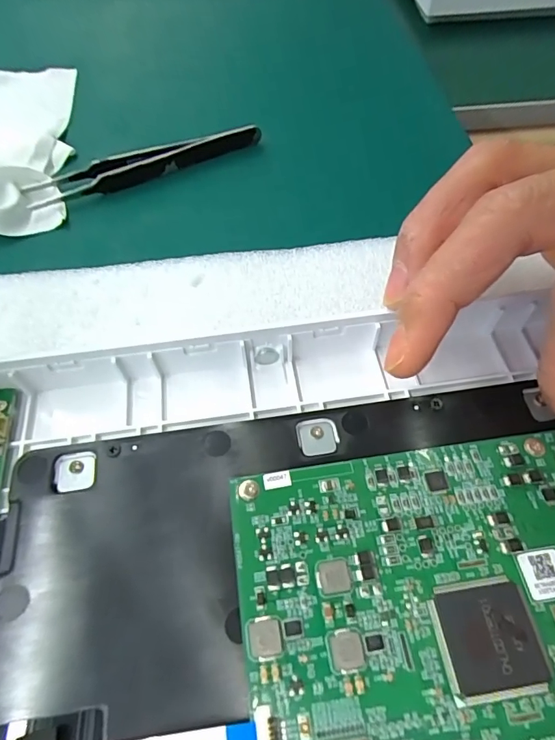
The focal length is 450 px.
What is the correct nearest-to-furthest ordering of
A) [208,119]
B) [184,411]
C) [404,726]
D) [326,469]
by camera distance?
[404,726], [326,469], [184,411], [208,119]

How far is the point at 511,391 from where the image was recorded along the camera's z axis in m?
0.138

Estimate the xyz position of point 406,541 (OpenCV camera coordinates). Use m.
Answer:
(0.032, 0.043, 0.112)

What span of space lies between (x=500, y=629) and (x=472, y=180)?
0.114 metres

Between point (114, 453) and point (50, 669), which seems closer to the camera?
point (50, 669)

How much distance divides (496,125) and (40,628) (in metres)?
0.394

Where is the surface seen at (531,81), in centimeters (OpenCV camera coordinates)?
(24.4, -27.7, 43.6)

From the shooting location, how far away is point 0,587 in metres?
0.112

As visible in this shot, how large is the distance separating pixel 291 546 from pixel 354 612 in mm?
20

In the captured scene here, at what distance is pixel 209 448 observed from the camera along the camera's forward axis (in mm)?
131

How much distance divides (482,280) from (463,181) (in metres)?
0.033

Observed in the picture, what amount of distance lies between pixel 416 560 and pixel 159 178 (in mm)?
205

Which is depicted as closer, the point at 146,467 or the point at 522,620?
the point at 522,620

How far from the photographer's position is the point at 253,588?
0.353 ft

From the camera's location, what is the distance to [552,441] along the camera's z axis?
4.94 inches

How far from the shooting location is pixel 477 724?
9.4 cm

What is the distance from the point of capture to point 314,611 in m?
0.105

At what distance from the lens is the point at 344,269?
17.7cm

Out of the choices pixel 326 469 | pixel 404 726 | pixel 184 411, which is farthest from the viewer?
pixel 184 411

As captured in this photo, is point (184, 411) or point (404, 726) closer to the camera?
point (404, 726)

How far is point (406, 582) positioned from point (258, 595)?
35 millimetres

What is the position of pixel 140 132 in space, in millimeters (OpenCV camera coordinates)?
(-165, -284, 544)

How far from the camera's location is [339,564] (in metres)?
0.109
